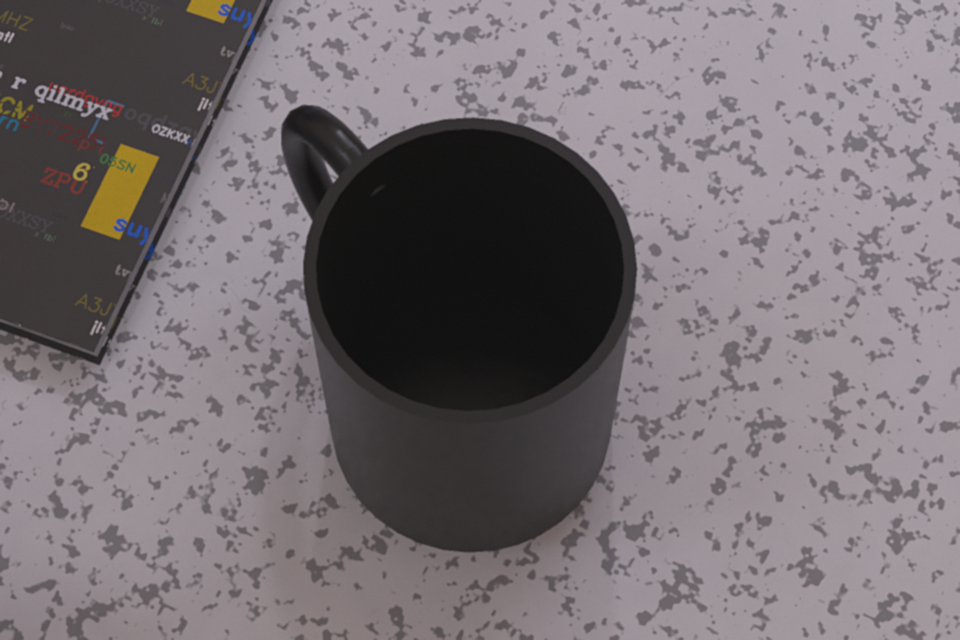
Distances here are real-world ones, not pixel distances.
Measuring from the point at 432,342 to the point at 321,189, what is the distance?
5.5 cm

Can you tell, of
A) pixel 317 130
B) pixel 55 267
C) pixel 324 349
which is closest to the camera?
pixel 324 349

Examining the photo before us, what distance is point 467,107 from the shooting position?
62.4 cm

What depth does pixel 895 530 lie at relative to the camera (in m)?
0.58

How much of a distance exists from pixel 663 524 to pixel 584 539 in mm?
22

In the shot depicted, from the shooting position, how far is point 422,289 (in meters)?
0.59

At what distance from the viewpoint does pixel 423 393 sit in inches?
23.09

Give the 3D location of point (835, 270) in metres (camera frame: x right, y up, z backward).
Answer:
(0.100, 0.014, -0.605)

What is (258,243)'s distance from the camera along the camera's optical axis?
60.8 centimetres

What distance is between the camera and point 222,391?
591 millimetres

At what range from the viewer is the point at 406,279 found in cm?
57.8

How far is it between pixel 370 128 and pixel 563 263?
94mm

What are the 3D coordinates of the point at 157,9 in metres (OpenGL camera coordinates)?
(-0.093, 0.090, -0.624)

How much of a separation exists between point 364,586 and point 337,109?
0.14 metres

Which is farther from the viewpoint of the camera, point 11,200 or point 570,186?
point 11,200

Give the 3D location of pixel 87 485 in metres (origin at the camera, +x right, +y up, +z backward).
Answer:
(-0.106, -0.045, -0.581)

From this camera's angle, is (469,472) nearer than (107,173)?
Yes

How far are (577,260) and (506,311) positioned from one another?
0.05 m

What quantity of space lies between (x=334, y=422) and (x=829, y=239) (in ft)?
0.52

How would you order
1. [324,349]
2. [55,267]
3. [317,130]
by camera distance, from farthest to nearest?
[55,267] → [317,130] → [324,349]

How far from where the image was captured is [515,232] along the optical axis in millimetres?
556

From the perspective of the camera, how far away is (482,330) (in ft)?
1.95
